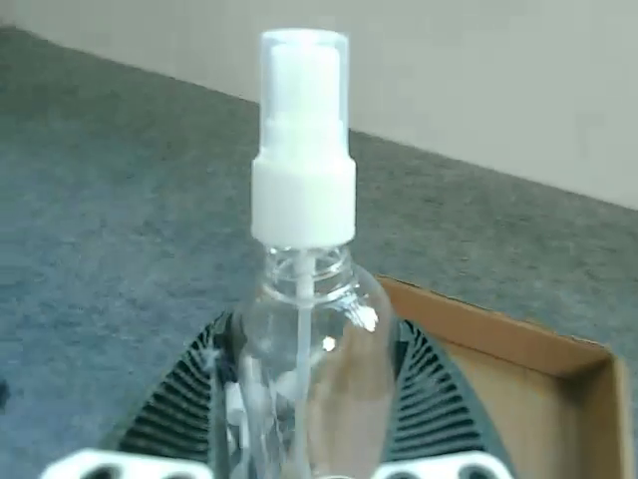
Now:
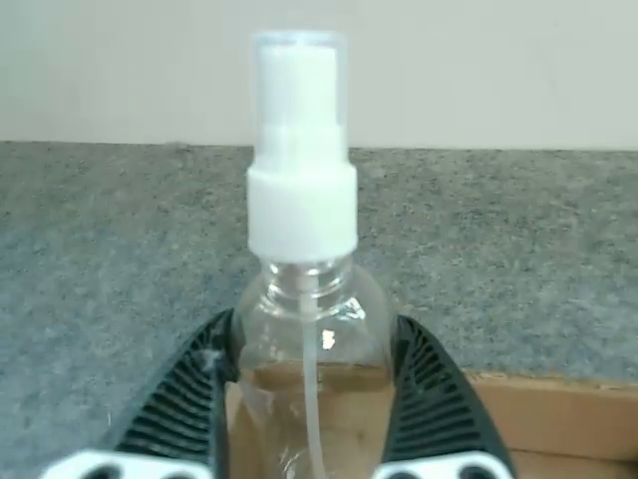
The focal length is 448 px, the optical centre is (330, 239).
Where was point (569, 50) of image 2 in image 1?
[601, 131]
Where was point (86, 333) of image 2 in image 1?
[249, 236]
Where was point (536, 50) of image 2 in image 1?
[579, 125]
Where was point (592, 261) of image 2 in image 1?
[572, 272]
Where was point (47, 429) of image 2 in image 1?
[230, 285]
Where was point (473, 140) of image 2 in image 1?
[519, 171]
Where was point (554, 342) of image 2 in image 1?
[533, 311]
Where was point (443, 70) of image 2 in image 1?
[513, 120]
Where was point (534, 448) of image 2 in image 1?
[506, 357]
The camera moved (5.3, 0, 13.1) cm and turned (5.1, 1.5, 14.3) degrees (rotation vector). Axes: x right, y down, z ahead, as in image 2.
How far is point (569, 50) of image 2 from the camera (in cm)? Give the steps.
In image 1: (601, 131)
Lens distortion: small
Corrected for the turn = (601, 131) rotated by (-5.1, -1.5, -14.3) degrees = (551, 114)
Shift in y = 114 - 50 = 64 px
Pixels from centre = 114 - 239 = -125 px
Depth = (focal length * move down - pixels from centre * move ahead) / shift = (448 * 0 - (-125) * 13.1) / 64 = (0 - (-1637.5)) / 64 = 1637.5 / 64 = 25.6 cm
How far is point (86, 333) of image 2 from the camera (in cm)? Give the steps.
In image 1: (249, 236)
Lens distortion: small
Corrected for the turn = (249, 236) rotated by (-5.1, -1.5, -14.3) degrees = (243, 297)
Shift in x = 243 - 86 = 157 px
Pixels from centre = 243 - 330 = -87 px
Depth = (focal length * move right - pixels from centre * move ahead) / shift = (448 * 5.3 - (-87) * 13.1) / 157 = (2374.4 - (-1139.7)) / 157 = 3514.1 / 157 = 22.4 cm
